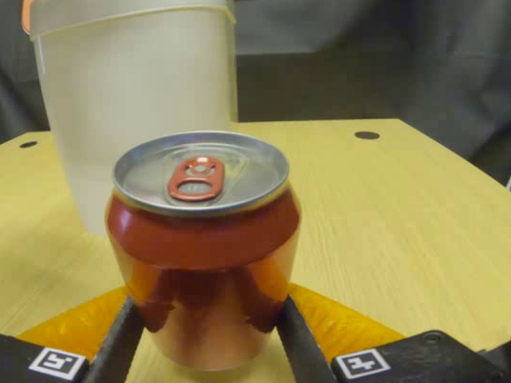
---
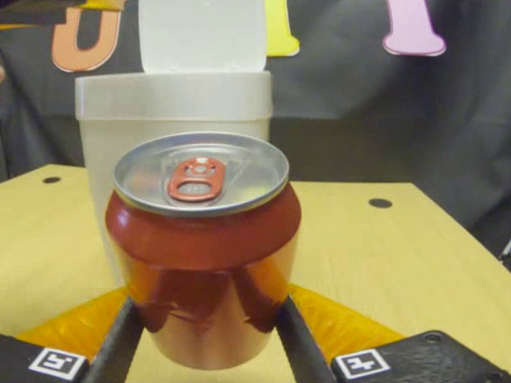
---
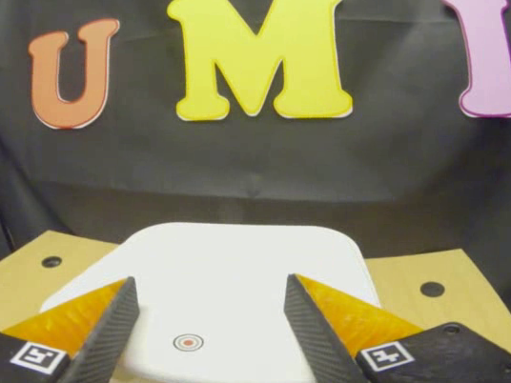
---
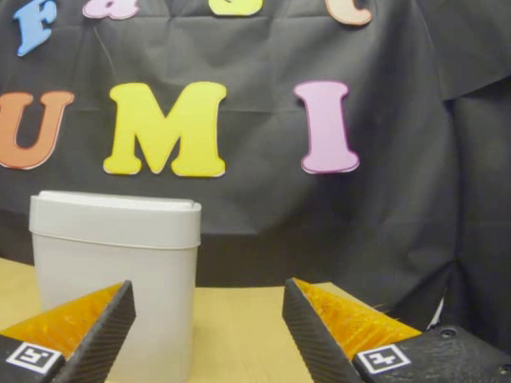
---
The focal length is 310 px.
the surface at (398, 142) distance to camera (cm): 82.9
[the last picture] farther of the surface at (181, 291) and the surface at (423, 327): surface at (423, 327)
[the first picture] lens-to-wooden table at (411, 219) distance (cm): 33.0
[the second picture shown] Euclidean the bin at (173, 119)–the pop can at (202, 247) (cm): 20.2
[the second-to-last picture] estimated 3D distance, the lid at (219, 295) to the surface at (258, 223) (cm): 48.0
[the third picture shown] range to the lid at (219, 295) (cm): 18.3
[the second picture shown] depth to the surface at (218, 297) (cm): 9.0
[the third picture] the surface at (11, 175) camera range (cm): 74.8
